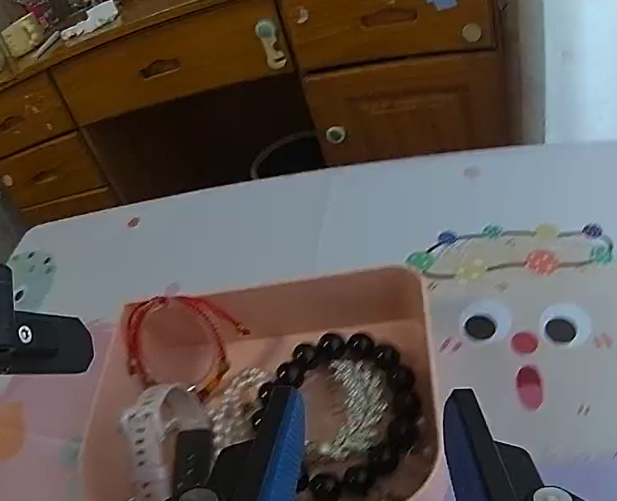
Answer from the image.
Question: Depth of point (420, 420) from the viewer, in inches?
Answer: 9.0 in

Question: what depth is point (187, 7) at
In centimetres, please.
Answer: 77.6 cm

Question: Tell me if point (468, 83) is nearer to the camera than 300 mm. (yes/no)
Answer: no

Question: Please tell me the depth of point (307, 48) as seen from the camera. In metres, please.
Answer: 0.806 m

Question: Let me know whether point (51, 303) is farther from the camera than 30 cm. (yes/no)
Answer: yes

